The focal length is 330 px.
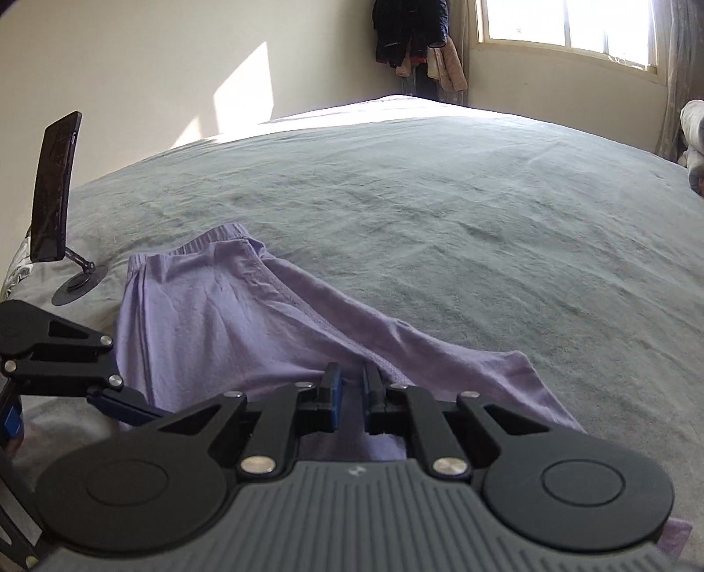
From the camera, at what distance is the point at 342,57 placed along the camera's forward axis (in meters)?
1.887

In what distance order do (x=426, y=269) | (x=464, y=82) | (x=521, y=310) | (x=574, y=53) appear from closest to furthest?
(x=521, y=310)
(x=426, y=269)
(x=574, y=53)
(x=464, y=82)

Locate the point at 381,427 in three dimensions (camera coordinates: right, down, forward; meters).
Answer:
(0.008, 0.038, 0.087)

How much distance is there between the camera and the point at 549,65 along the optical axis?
5.158ft

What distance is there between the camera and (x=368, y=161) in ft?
1.624

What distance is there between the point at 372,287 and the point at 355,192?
0.196 m

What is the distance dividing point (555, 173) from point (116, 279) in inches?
24.77

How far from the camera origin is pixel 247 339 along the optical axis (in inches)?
7.15

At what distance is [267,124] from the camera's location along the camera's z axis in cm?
107.0

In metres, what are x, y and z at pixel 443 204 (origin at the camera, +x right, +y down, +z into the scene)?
(0.098, -0.096, 0.339)

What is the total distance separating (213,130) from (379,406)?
1.887 meters

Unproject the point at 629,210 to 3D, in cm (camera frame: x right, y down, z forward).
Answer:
(38.2, -11.3, 32.4)

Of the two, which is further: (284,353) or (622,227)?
(622,227)

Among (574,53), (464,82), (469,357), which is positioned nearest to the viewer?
(469,357)

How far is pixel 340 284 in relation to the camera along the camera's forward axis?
23.3 cm

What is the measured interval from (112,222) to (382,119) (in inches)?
32.50

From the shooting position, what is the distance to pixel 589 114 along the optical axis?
1.546 metres

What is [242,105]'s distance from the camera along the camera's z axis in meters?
1.589

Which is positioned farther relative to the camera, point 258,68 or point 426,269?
point 258,68

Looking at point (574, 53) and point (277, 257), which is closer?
point (277, 257)

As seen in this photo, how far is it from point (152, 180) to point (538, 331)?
2.552 ft

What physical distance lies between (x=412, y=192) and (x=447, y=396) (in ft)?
0.931

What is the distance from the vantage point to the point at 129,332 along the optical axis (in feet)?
0.597
